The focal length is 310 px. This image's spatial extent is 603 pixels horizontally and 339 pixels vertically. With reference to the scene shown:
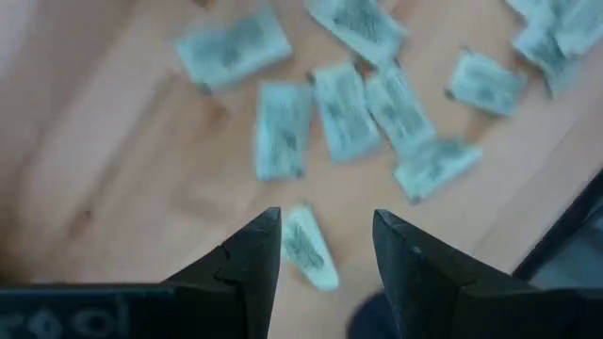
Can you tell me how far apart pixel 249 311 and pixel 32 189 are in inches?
7.74

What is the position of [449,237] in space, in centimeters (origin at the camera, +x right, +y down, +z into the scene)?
(11.9, 5.3, 24.8)

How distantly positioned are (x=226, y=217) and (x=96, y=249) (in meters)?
0.09

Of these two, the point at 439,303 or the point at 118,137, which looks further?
the point at 118,137

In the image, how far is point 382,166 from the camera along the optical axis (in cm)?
22.3

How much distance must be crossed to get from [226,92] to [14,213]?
15.1cm

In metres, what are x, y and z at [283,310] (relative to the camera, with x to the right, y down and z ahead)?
(-0.016, 0.108, 0.239)

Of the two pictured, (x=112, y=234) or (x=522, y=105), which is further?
(x=522, y=105)

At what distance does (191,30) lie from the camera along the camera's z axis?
0.593 feet

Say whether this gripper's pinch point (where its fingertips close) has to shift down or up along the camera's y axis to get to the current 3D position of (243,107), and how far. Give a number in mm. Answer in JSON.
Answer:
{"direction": "up", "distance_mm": 61}

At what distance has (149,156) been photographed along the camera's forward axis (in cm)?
19.4

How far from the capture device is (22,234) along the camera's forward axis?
19.2 cm

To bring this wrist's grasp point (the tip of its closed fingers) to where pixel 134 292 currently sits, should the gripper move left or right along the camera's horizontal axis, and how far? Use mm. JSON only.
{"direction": "left", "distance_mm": 30}

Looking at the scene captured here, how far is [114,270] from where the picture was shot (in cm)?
20.8

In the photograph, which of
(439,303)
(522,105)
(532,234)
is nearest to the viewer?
(439,303)

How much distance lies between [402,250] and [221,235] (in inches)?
6.19

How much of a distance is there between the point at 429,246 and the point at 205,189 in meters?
0.16

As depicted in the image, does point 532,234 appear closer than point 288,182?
No

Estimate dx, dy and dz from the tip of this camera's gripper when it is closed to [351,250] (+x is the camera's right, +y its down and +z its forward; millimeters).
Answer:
(27, 41, 126)

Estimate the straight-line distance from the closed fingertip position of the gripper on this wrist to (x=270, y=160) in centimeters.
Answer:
10.7

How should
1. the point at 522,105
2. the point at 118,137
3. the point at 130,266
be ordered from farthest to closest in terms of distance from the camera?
1. the point at 522,105
2. the point at 130,266
3. the point at 118,137

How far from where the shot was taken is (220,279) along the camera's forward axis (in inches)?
2.37

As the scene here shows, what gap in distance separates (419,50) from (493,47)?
0.06m

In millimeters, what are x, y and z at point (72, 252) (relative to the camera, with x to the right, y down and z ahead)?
(-153, 53, 200)

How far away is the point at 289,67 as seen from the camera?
0.20m

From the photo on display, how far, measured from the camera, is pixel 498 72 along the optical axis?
220 mm

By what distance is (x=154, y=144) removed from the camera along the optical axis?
19.3 centimetres
